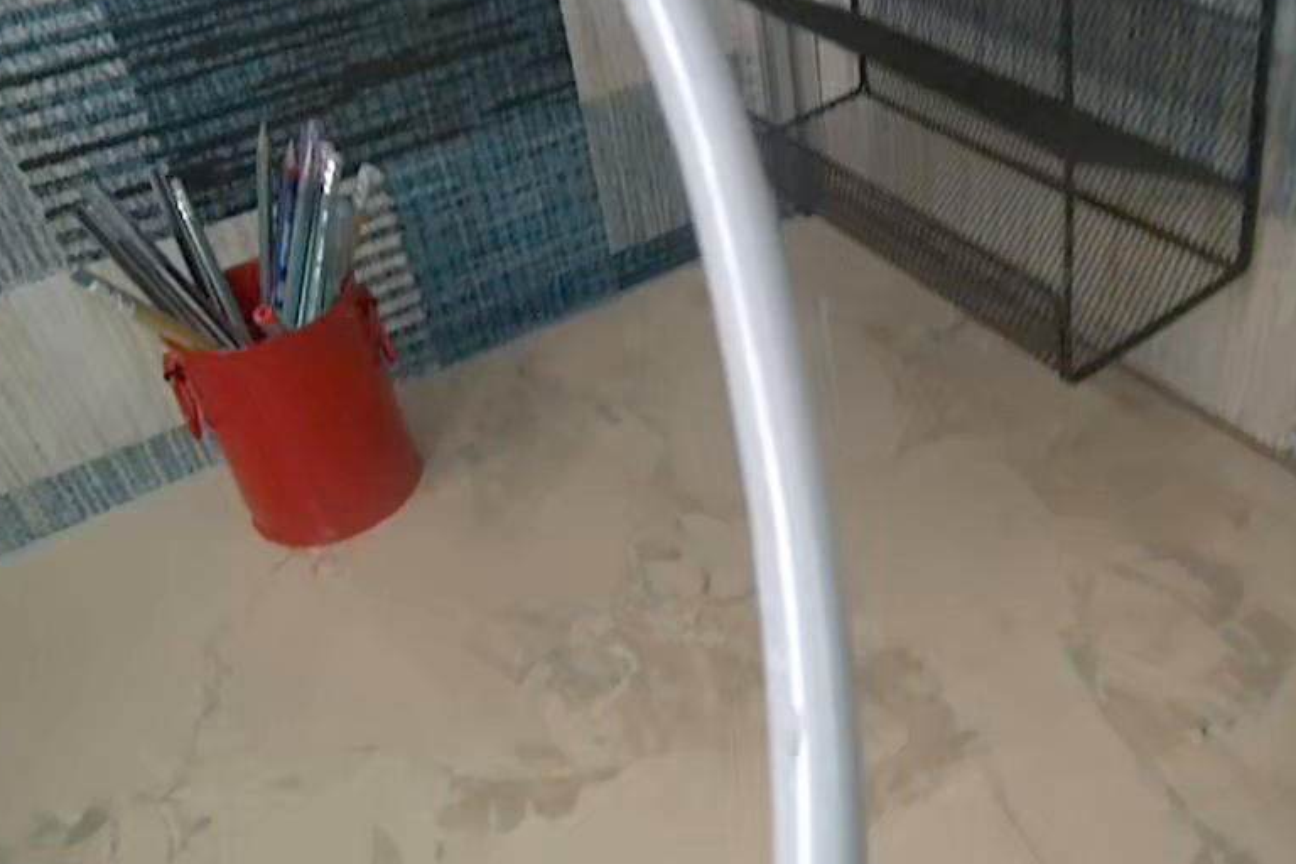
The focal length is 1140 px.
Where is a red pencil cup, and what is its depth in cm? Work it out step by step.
Pixel: (292, 405)
Opposite edges: (270, 337), (351, 535)
Size in pixels = sqrt((351 - 270)^2 + (535 - 337)^2) = 214 px
True size: about 11.0 cm
Depth = focal length * true size / size in pixels = 1140 * 11.0 / 214 = 58.6 cm
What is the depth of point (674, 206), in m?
0.863
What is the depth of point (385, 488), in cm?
61.7
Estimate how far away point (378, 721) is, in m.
0.512
